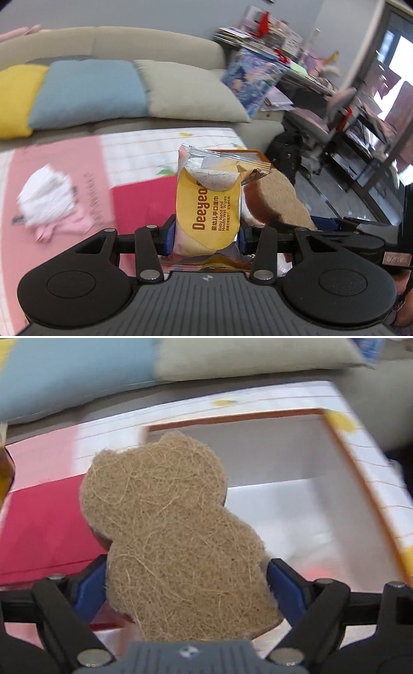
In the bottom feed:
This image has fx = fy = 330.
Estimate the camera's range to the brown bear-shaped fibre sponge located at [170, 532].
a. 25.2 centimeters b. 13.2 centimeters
b

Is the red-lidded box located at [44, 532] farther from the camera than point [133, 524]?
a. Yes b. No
a

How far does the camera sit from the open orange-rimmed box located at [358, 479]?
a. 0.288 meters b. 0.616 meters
a

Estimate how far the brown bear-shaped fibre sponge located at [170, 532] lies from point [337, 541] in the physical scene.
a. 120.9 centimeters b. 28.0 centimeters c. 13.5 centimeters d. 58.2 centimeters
b

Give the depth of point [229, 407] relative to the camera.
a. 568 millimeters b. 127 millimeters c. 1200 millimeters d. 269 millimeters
a

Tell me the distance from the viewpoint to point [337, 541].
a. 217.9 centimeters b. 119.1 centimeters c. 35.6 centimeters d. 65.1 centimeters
c

